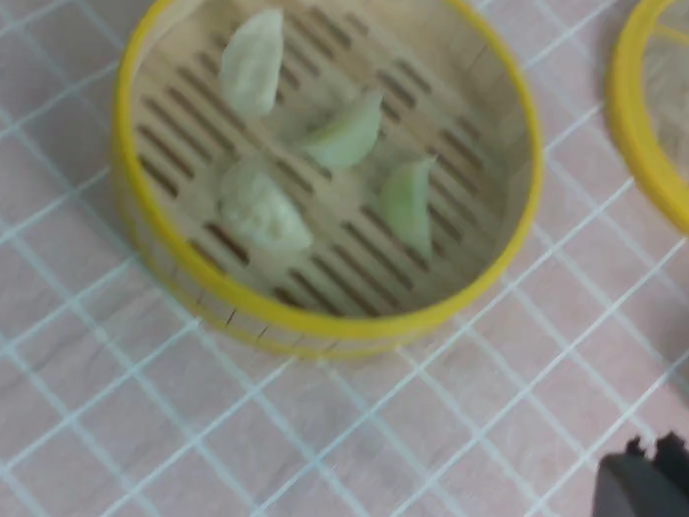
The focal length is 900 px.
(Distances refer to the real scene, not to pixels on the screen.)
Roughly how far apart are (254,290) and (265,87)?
0.377 ft

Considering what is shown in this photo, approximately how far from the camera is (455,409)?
500mm

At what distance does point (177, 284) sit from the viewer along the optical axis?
45.5 centimetres

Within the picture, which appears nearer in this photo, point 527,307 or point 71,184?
point 71,184

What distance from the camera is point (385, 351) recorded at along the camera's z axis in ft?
1.644

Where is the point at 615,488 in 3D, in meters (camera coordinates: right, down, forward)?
(0.030, 0.025, 0.100)

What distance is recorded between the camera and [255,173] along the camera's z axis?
1.540 ft

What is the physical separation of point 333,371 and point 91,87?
0.209 m

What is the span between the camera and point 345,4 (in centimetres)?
52.7

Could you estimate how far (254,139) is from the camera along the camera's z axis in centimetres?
48.9

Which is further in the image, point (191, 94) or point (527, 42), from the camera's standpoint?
point (527, 42)

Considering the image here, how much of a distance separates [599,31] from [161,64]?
0.300 meters

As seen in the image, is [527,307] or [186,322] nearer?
[186,322]

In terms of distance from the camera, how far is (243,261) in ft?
1.518

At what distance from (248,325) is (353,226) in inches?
3.31

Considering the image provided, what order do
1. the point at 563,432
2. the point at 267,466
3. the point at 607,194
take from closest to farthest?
the point at 267,466
the point at 563,432
the point at 607,194

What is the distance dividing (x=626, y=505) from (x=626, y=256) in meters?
0.487

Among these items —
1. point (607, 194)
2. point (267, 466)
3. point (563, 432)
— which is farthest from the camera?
point (607, 194)

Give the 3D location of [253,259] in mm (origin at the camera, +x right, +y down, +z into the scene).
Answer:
(-47, 0, 464)

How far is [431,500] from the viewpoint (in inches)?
18.87

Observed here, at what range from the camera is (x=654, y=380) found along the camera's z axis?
1.765 feet

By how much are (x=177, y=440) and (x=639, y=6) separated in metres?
0.406

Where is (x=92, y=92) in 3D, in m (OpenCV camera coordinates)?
(-0.141, -0.093, 0.504)
